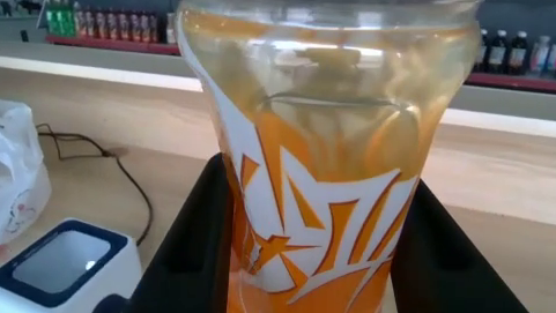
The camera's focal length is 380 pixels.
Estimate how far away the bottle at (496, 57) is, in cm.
171.0
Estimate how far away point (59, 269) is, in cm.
34.1
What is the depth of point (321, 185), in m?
0.079
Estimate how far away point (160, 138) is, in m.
0.704
